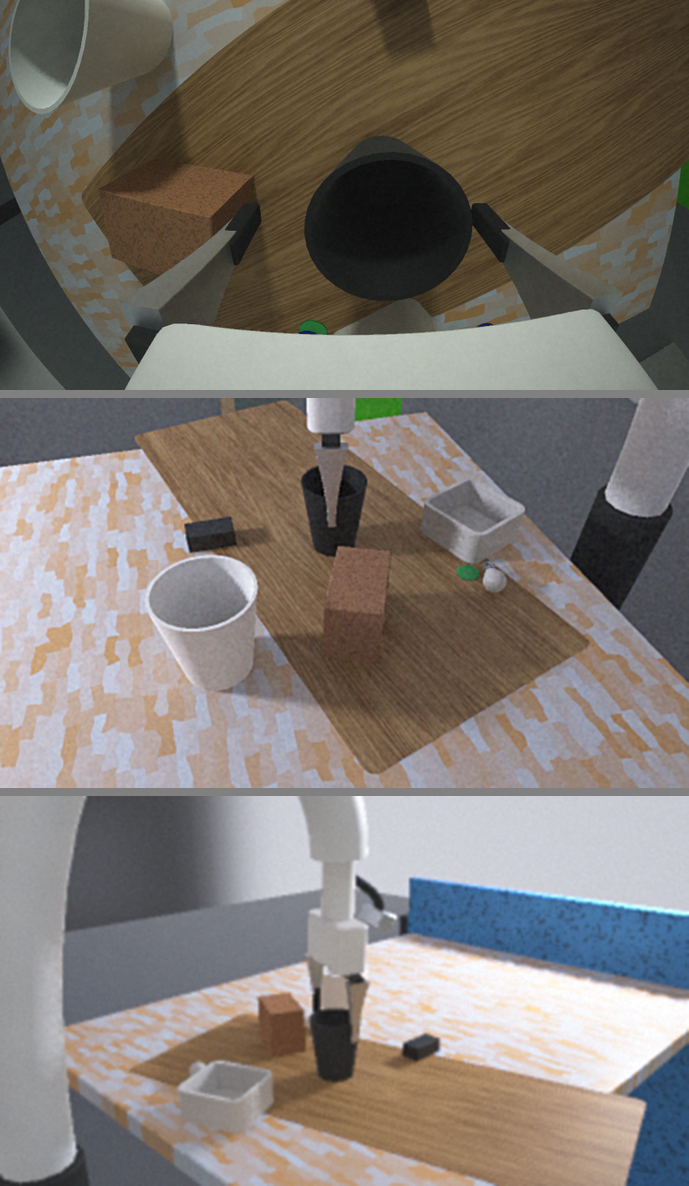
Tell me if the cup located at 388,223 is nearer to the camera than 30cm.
Yes

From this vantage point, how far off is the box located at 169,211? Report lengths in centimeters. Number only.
15.4

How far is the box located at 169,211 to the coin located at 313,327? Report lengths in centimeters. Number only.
16.9

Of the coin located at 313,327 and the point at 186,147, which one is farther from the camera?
coin located at 313,327

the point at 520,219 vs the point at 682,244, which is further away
point at 682,244

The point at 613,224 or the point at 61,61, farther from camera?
point at 613,224

